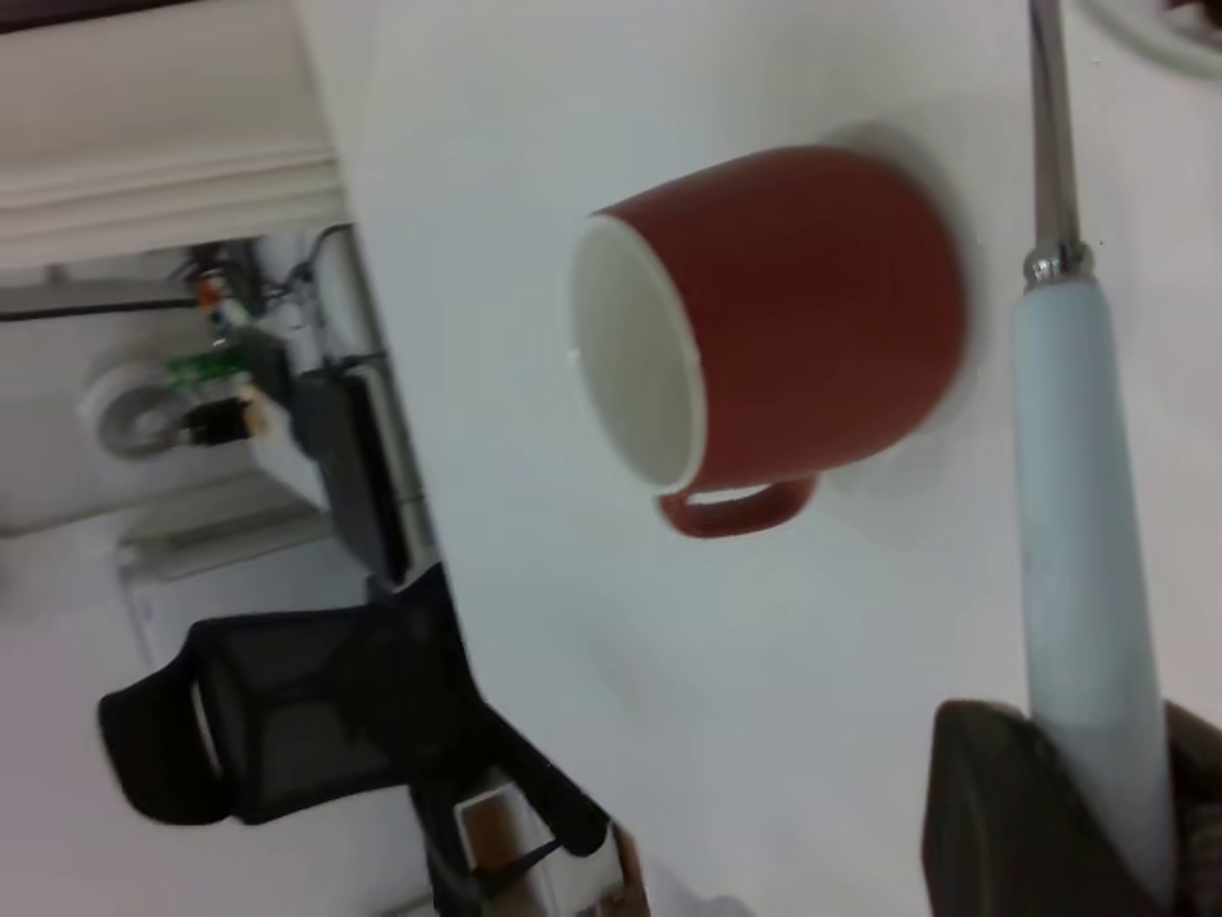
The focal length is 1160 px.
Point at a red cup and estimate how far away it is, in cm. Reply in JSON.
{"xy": [766, 300], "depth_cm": 28.8}
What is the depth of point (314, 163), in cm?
89.9
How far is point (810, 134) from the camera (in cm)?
36.1
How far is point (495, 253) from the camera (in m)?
0.642
